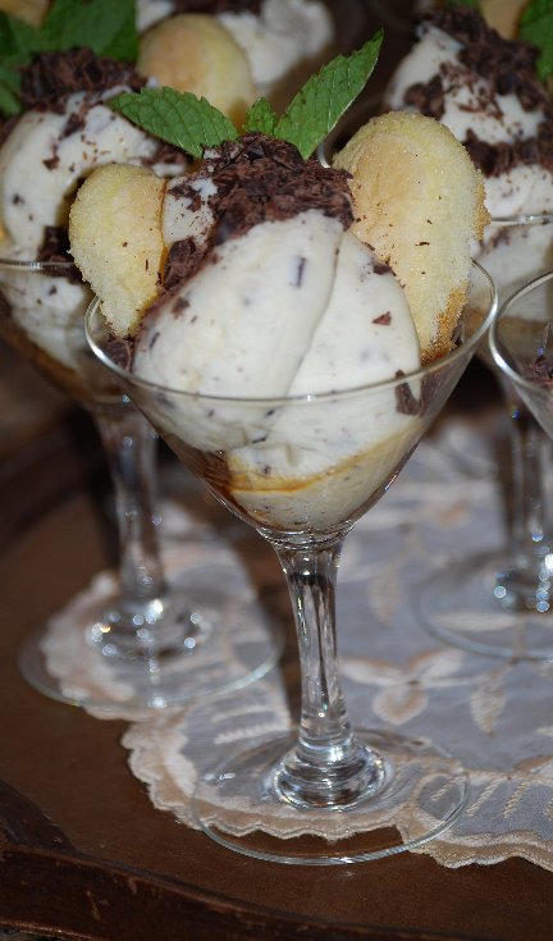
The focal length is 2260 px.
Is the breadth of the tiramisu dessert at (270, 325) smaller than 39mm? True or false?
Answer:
False
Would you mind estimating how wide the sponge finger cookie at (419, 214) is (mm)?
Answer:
From the image, the width of the sponge finger cookie at (419, 214) is estimated at 34mm.
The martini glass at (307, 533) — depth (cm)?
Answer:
From the viewpoint of this photo, the martini glass at (307, 533) is 59.7cm away.
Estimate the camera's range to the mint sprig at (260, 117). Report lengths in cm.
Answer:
The mint sprig at (260, 117) appears at a camera distance of 61.7cm.
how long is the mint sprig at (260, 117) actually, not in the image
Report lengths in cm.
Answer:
Taking its longest dimension, the mint sprig at (260, 117) measures about 6.8cm.
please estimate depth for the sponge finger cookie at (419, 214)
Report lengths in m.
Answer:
The camera sees the sponge finger cookie at (419, 214) at a depth of 0.575m.
